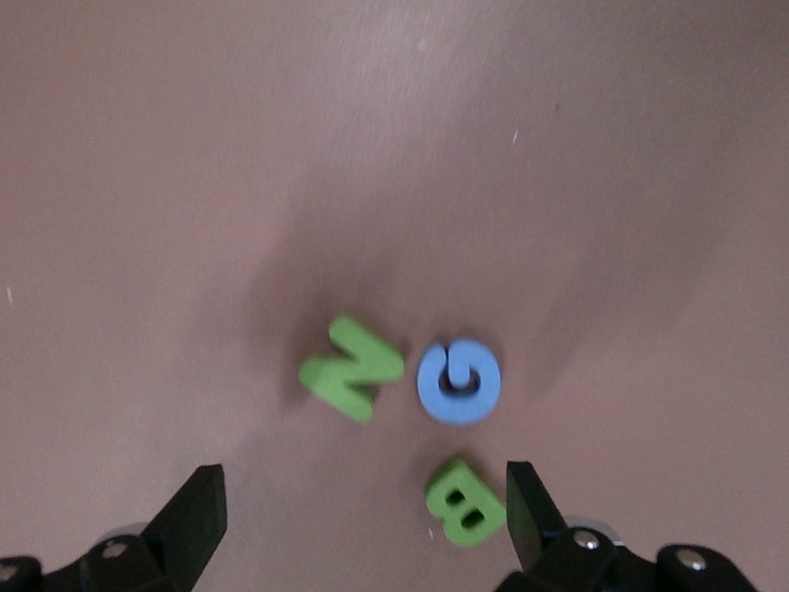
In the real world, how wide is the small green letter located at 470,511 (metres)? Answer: 0.022 m.
